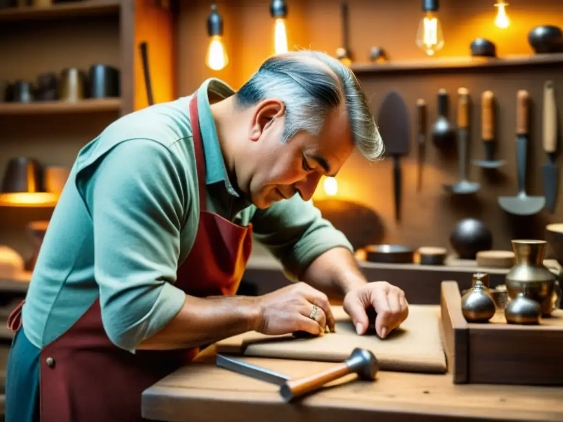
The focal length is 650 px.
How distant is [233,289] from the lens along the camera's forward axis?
1.63 m

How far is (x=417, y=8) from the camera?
3047mm

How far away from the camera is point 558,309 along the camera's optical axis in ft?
4.33

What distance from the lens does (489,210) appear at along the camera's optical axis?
3.00m

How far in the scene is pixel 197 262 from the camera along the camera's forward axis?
56.9 inches

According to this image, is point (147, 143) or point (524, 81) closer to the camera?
point (147, 143)

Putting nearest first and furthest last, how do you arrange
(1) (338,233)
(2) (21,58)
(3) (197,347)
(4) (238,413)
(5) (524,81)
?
1. (4) (238,413)
2. (3) (197,347)
3. (1) (338,233)
4. (5) (524,81)
5. (2) (21,58)

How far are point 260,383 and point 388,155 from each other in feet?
6.90

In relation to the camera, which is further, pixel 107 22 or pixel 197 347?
pixel 107 22

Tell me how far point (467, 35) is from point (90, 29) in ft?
6.20

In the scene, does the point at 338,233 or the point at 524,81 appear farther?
the point at 524,81

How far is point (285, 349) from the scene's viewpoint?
50.3 inches

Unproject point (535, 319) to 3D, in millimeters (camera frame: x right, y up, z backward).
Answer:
(453, -194, -1154)

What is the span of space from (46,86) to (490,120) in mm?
2173

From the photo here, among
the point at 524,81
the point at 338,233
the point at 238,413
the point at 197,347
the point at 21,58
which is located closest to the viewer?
the point at 238,413

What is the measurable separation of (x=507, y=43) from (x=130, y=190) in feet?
7.55

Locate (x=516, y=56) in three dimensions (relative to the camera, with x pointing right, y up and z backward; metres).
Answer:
(1.04, 0.69, -2.87)

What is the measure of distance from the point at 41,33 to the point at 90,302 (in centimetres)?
251

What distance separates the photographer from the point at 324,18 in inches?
124

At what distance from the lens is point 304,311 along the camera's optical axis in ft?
4.40

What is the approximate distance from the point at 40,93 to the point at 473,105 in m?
2.13

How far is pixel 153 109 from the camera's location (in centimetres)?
143

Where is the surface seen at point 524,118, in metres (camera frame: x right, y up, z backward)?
(1.08, 0.41, -2.87)
